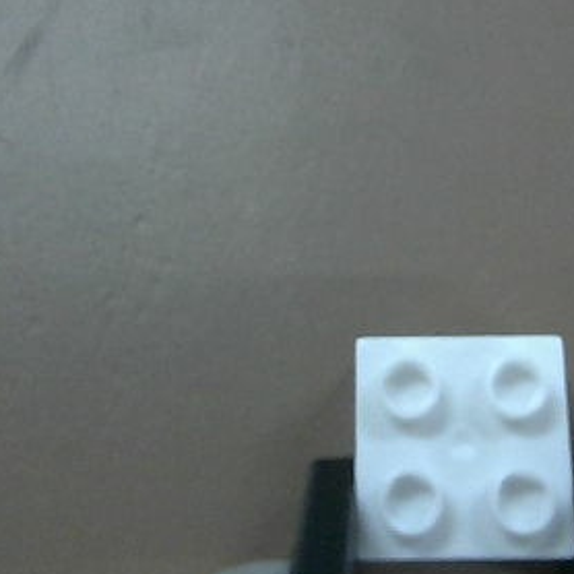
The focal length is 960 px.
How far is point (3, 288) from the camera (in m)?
0.172
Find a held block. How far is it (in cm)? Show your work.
Location: (467, 451)
Edge pixels: (462, 338), (466, 561)
Span in the image = √((466 - 462)² + (561 - 338)²) = 223 px
Actual span ≈ 3.2 cm
Depth = focal length × actual span / span in the image = 960 × 3.2 / 223 = 13.8 cm
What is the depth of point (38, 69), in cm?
18.7
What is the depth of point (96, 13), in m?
0.191
